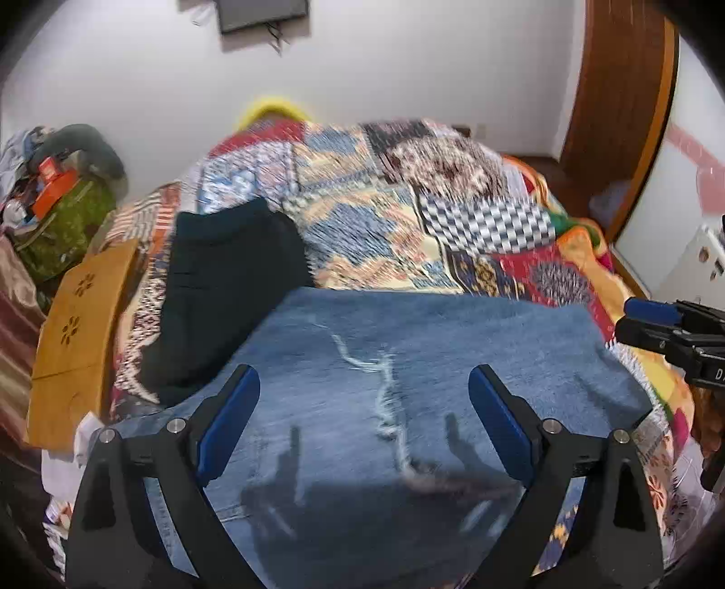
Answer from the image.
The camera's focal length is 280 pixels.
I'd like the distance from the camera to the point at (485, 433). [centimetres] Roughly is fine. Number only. 16
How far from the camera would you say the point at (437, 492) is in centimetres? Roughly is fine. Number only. 13
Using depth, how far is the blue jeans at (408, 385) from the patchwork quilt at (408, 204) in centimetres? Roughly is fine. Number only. 28
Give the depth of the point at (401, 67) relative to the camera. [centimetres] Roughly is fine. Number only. 109
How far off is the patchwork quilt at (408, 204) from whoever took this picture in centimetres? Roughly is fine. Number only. 39
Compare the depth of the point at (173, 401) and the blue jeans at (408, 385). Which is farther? point at (173, 401)
